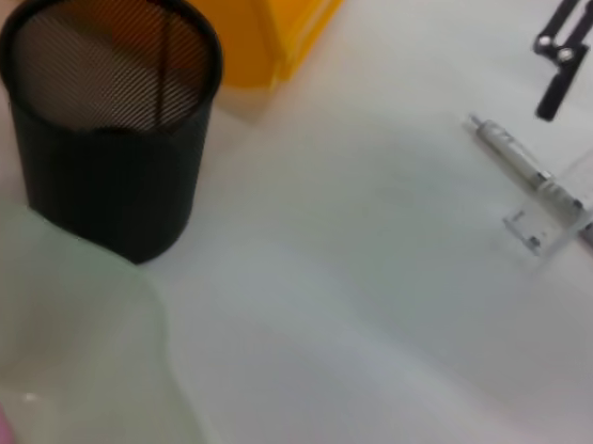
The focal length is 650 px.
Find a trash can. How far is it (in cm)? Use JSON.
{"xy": [110, 62], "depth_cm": 29.8}
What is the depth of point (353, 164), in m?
0.370
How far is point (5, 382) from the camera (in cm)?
26.8
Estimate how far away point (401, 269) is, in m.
0.339
